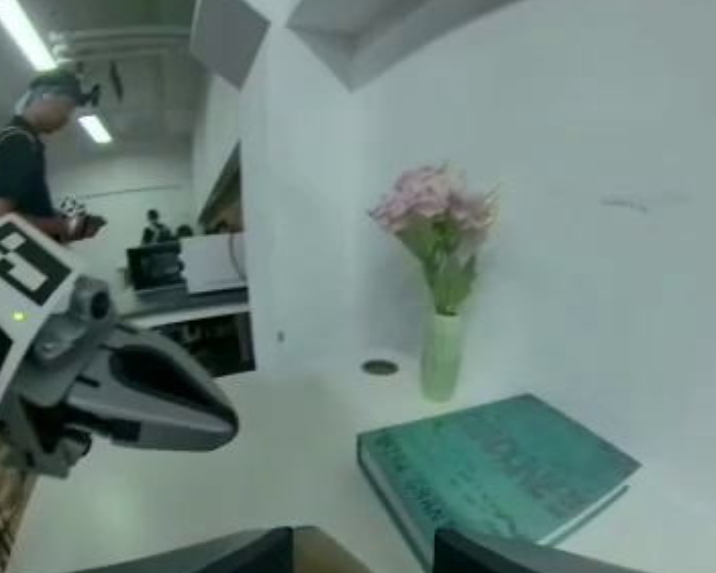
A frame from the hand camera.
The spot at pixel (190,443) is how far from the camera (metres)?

0.159 m

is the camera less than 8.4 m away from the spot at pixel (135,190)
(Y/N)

Y

